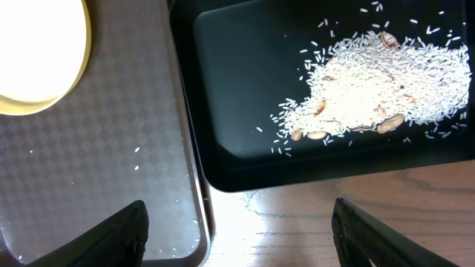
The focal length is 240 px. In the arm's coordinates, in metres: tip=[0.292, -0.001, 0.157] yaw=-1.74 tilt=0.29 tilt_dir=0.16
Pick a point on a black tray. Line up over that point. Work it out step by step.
Black tray: at (241, 38)
Going straight down, the gripper lands at: (251, 141)
Error right in the image ≈ -0.010 m
Error up in the image ≈ 0.106 m
Image right, in the arm's axes = (cos(yaw), sin(yaw)) = (cos(-1.74), sin(-1.74)) = (-0.168, -0.986)
Image up, in the arm's axes = (-sin(yaw), cos(yaw)) = (0.986, -0.168)
Move = error right × image right + error up × image up = -0.010 × (-0.168, -0.986) + 0.106 × (0.986, -0.168) = (0.106, -0.008) m
Goal = tip + move = (0.292, -0.001) + (0.106, -0.008) = (0.398, -0.009) m
Distance to move = √(0.106² + (-0.008)²) = 0.106 m
Lined up to begin with (within 0.02 m)? 0.106 ≥ 0.02, so no
